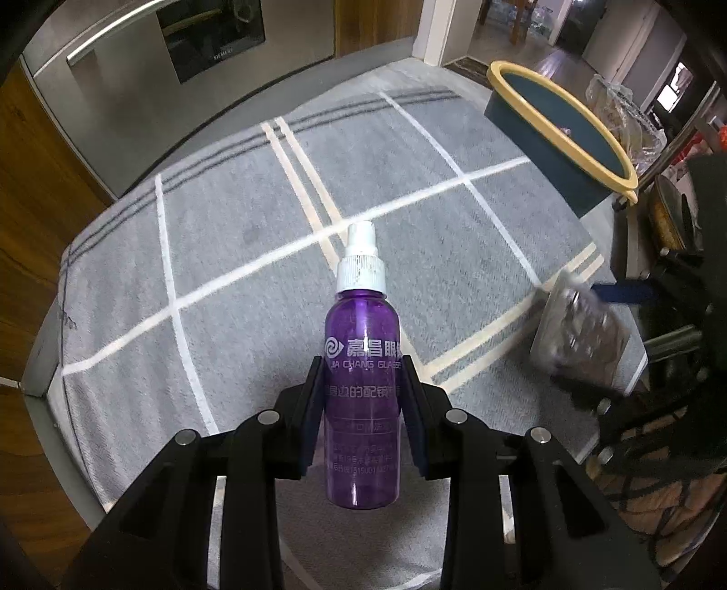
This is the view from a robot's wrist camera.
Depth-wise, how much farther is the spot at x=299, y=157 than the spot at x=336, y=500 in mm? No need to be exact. 119 mm
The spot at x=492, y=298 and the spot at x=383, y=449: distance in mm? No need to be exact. 130 mm
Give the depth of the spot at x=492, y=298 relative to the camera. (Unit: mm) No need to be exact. 177 mm
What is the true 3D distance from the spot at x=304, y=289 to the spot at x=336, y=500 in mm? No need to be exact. 123 mm
